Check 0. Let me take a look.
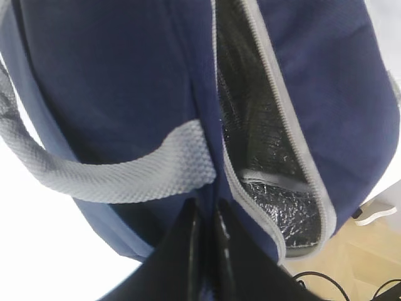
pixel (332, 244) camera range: 1349 mm
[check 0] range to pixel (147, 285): 66 mm
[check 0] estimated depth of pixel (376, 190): 421 mm
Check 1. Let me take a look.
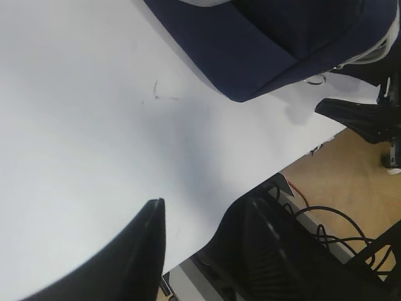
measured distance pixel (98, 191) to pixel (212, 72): 176 mm
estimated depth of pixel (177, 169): 355 mm
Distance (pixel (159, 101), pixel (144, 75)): 32 mm
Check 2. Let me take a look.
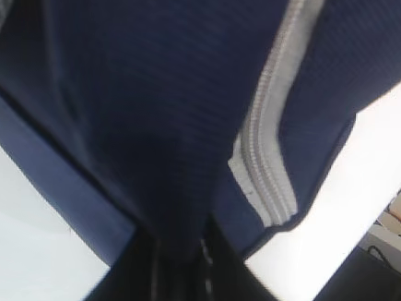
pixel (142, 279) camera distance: 84 mm
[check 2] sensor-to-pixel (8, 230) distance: 282 mm
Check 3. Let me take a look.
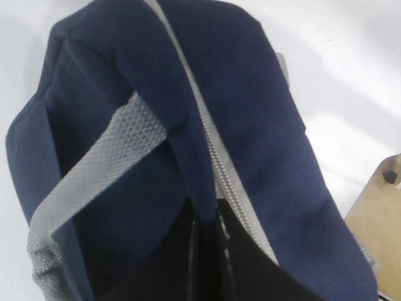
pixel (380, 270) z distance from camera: 1234 mm
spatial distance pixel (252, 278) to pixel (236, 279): 4 mm
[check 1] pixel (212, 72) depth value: 326 mm
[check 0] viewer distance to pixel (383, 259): 1445 mm
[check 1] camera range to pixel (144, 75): 341 mm
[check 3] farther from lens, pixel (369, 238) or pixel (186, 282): Pixel (369, 238)
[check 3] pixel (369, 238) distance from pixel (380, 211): 128 mm
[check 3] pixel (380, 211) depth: 1291 mm
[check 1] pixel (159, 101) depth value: 346 mm
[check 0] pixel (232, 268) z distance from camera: 73 mm
